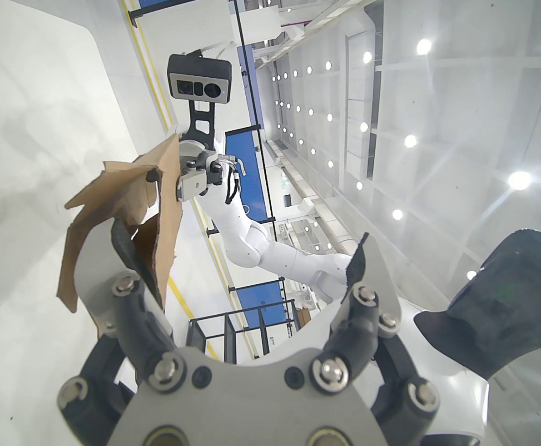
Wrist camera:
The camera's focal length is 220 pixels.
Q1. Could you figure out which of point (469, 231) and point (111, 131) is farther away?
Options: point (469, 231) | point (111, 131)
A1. point (469, 231)

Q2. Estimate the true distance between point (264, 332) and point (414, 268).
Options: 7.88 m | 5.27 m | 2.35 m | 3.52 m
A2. 3.52 m

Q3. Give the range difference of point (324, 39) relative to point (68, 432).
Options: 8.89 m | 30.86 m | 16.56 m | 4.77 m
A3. 4.77 m

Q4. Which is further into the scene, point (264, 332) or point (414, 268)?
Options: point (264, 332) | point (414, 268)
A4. point (414, 268)

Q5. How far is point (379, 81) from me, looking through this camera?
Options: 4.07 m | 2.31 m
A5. 4.07 m

